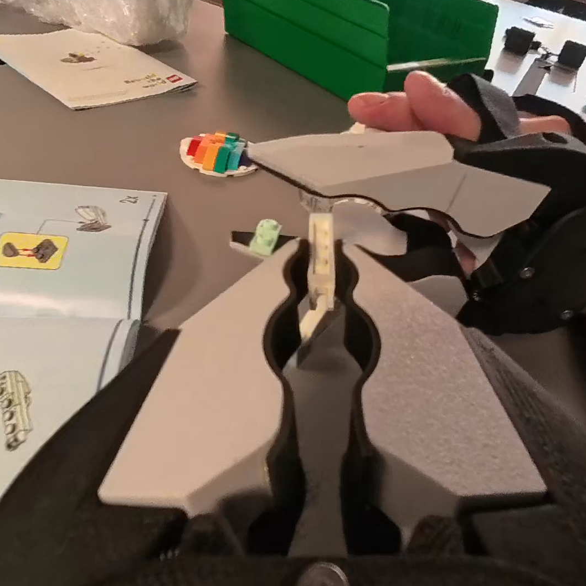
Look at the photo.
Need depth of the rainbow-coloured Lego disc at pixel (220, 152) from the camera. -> 0.341 m.
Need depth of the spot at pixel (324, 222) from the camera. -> 0.140 m.
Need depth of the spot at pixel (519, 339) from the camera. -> 0.256 m.
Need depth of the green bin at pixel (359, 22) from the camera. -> 0.424 m.
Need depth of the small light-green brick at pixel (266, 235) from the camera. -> 0.167 m.
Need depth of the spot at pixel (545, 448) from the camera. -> 0.068 m.
